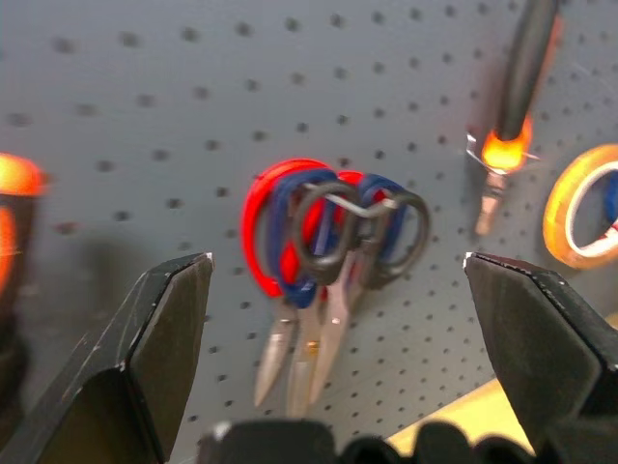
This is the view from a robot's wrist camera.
Q1. Give me the direct distance from the black-handled scissors at column 333, row 263 to point column 28, row 146. I need it in centimeters.
A1. I'd say 14.7 centimeters.

Q2. Which is closer to the camera if you compare the black-handled scissors at column 333, row 263 and point column 197, row 326?
A2. Closer: point column 197, row 326

Q3. How far is point column 28, row 146 from where the picture was taken, in centimeters?
A3. Close to 15.4 centimeters.

Q4. How far does the camera sit from point column 356, row 232, in centimeters?
A4. Looks like 20.4 centimeters.

Q5. What's the as-the-crow-flies distance from point column 233, row 285 to point column 356, row 232, in centimeters?
A5. Looks like 7.8 centimeters.

Q6. Depth of point column 233, row 285 from the viewer, in centimeters?
A6. Looks like 22.0 centimeters.

Q7. From the viewpoint of this shot, is point column 430, row 318 under 70 centimeters away? Answer yes or no.
A7. Yes.

